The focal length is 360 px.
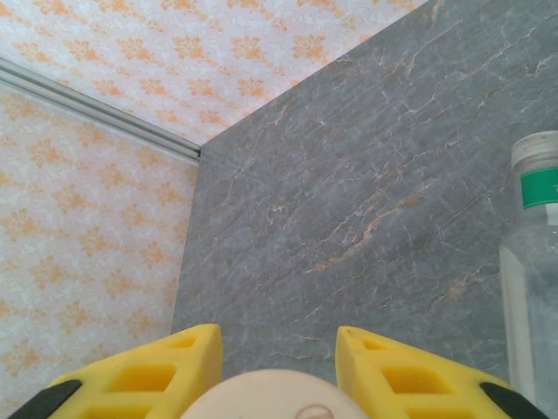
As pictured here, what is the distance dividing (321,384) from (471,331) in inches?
10.92

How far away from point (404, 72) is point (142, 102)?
1.693 feet

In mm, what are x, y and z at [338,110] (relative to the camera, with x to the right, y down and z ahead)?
(82, -137, 487)

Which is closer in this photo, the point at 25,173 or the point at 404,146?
the point at 404,146

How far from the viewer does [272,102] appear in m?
0.627

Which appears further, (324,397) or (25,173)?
(25,173)

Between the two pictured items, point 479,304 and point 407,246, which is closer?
point 479,304

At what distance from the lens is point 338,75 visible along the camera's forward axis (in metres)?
0.508

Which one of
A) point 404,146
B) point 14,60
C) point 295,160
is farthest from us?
point 14,60

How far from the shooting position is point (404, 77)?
1.364ft

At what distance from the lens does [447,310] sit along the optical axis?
0.306 m

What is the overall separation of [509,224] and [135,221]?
676 mm

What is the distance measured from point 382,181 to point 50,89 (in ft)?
2.109

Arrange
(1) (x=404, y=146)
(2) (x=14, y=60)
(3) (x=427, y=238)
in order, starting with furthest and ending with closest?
(2) (x=14, y=60) → (1) (x=404, y=146) → (3) (x=427, y=238)

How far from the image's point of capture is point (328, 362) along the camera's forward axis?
1.258 feet

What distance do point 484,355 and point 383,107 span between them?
0.285 metres

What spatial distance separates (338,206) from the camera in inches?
17.22

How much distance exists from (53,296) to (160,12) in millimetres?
512

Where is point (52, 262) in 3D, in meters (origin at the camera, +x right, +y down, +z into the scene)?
(-0.411, 0.096, 0.638)

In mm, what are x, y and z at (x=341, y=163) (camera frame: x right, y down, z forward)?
(80, -59, 454)

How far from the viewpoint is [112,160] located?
2.429ft

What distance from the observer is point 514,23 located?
33.2 cm

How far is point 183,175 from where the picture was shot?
33.24 inches
